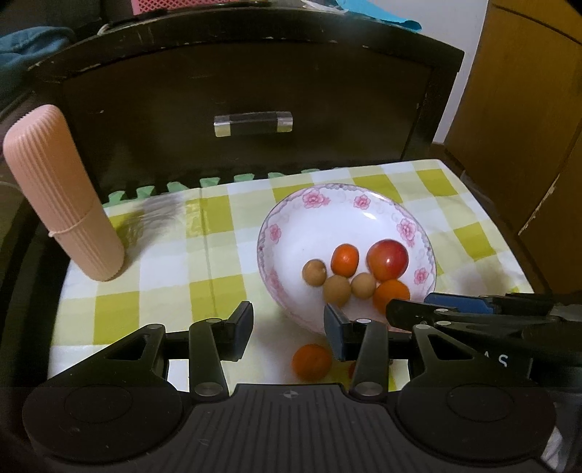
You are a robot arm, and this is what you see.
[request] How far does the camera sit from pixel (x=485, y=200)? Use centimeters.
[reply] Close to 70.0 centimeters.
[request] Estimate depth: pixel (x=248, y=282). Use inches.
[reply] The depth is 10.5 inches.
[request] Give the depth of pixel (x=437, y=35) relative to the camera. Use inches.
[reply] It's 20.9 inches away.
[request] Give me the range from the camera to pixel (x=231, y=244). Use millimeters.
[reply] About 291 millimeters.
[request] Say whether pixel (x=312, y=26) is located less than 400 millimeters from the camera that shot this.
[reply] Yes
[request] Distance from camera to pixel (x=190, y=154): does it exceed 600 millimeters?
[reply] No
